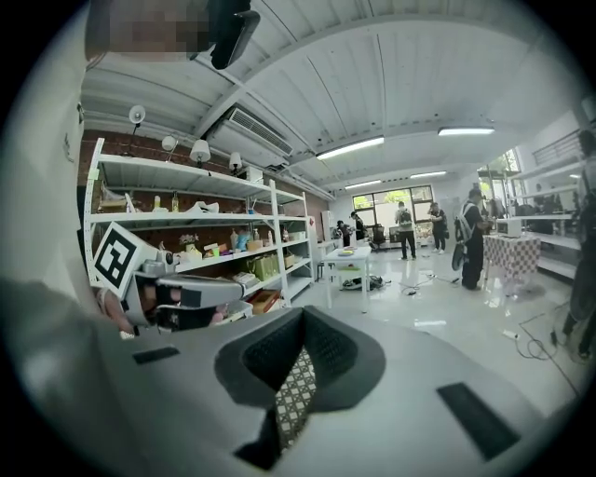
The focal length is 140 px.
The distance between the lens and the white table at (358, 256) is 1.70 metres.
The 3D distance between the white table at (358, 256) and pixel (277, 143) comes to 2.10 metres.
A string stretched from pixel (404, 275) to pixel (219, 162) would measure 4.12 metres.
